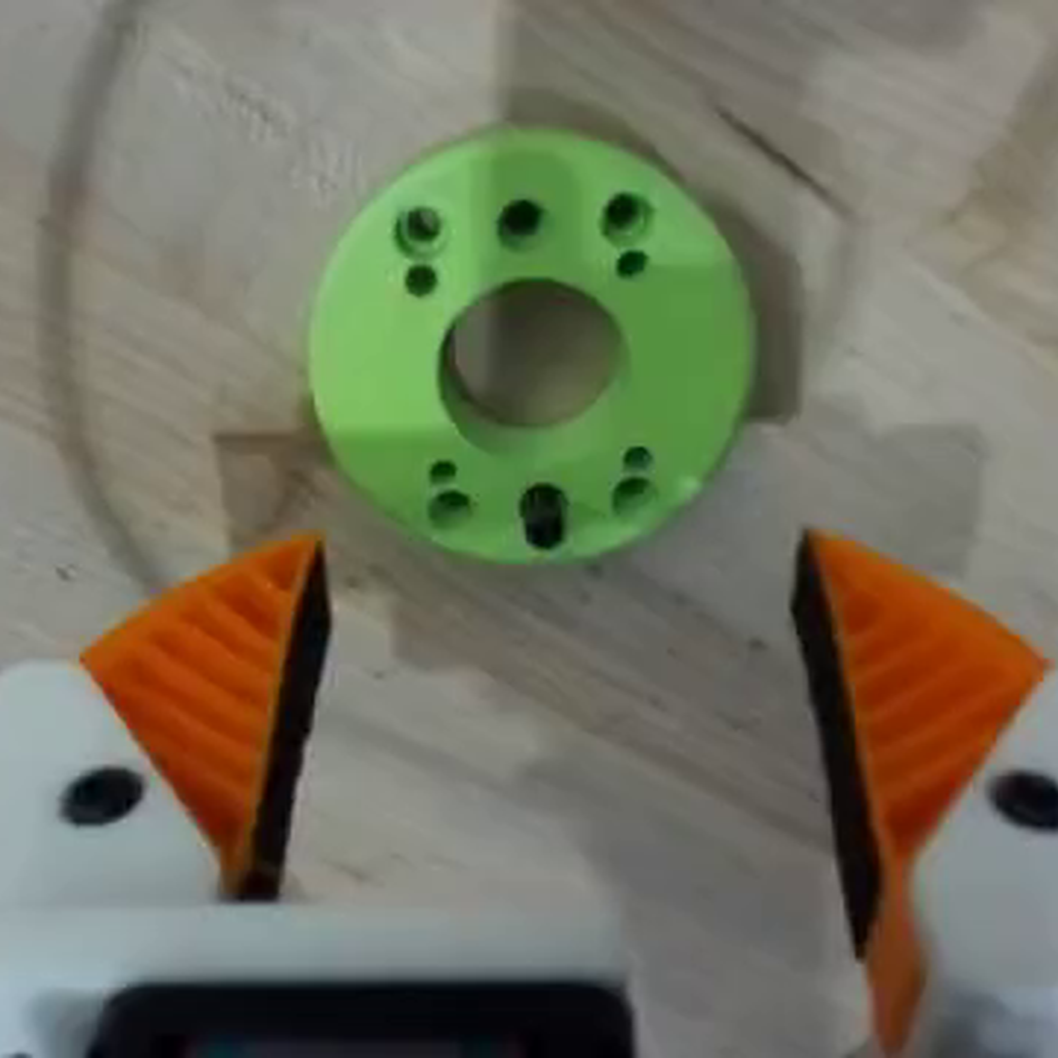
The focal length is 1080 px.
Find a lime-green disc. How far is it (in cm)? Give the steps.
Position in the image: (530, 204)
Edge pixels: (335, 250), (727, 445)
Apparent size = sqrt((727 - 335)^2 + (445 - 250)^2) = 438 px
Actual size: about 8.6 cm
Distance = focal length * actual size / apparent size = 1080 * 8.6 / 438 = 21.2 cm
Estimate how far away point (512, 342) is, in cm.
22.6
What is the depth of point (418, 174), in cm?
19.3
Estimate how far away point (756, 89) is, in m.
0.208
